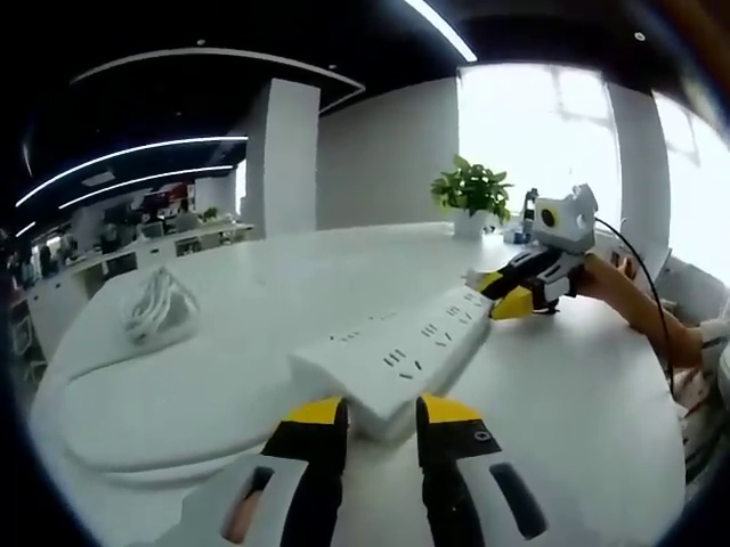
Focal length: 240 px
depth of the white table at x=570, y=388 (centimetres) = 13.7
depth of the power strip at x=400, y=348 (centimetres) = 15.1
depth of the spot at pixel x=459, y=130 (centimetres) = 202.5
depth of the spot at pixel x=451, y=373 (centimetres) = 16.9
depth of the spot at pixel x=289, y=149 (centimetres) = 237.3
